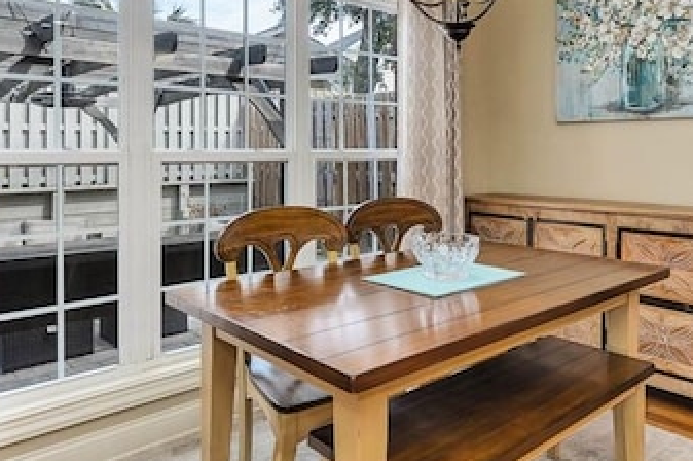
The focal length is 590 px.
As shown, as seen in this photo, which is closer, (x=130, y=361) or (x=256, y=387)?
(x=256, y=387)

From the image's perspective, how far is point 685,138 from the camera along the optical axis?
304 cm

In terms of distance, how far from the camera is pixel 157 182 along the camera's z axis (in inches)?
103

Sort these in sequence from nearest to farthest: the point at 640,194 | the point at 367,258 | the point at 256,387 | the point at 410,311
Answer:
the point at 410,311 < the point at 256,387 < the point at 367,258 < the point at 640,194

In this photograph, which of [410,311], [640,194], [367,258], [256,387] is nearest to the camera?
[410,311]

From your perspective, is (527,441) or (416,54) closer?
(527,441)

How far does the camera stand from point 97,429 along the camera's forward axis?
8.21ft

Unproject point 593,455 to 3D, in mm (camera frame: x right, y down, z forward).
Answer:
(1006, 903, 2458)

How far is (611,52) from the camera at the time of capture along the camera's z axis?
127 inches

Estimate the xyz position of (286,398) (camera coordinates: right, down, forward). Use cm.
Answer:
(-17, 48, 181)

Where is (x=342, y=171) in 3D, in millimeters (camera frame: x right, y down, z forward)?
(-18, -340, 3320)

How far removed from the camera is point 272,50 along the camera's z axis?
9.62 ft

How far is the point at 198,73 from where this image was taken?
2.70 m

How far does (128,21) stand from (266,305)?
4.86ft

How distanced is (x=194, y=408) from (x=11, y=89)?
1.52 meters

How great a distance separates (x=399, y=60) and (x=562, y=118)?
1082 millimetres

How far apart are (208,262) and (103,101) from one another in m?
0.87

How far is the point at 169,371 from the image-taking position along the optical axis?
105 inches

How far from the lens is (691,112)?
2974 millimetres

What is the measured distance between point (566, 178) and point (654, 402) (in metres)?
1.33

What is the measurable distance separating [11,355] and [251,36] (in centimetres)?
173

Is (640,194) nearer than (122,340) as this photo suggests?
No

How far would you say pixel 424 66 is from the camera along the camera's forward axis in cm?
335
